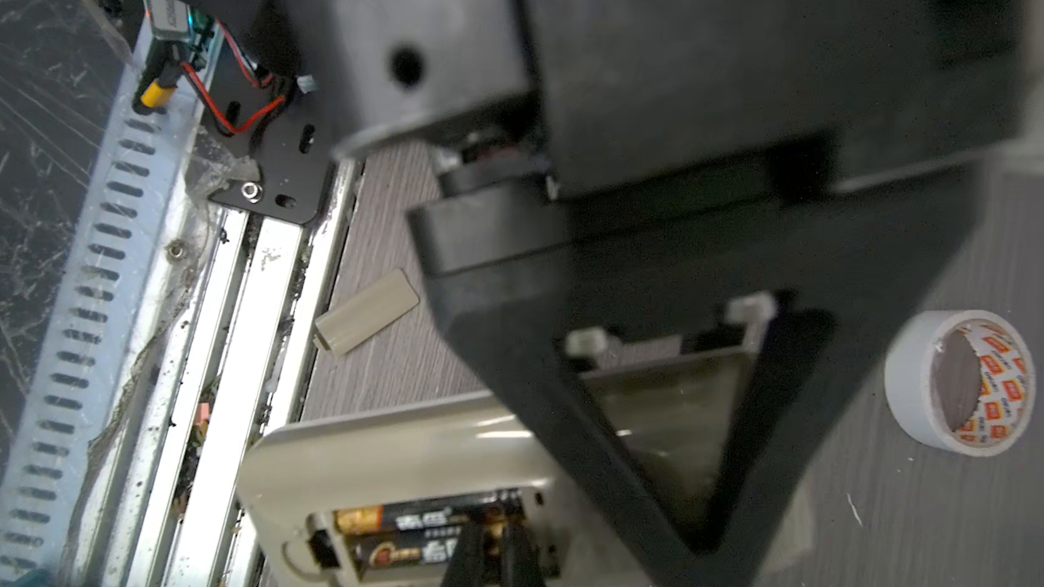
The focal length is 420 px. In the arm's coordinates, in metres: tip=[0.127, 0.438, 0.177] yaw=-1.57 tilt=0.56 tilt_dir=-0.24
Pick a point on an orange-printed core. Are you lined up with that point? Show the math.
Orange-printed core: pixel (957, 384)
Spot straight below the gripper: (489, 543)
Gap right in the image: about 0.372 m
Gap up in the image: about 0.008 m
Image right, in the arm's axes = (cos(yaw), sin(yaw)) = (cos(-1.57), sin(-1.57)) = (0.001, -1.000)
Image up, in the arm's axes = (-sin(yaw), cos(yaw)) = (1.000, 0.001)
Move = gap right * image right + gap up * image up = 0.372 * (0.001, -1.000) + 0.008 * (1.000, 0.001) = (0.008, -0.372) m
Goal = tip + move = (0.127, 0.438) + (0.008, -0.372) = (0.135, 0.066) m
Distance to move = sqrt(0.008^2 + (-0.372)^2) = 0.372 m
Lined up (within 0.02 m)? 0.372 >= 0.02, so no
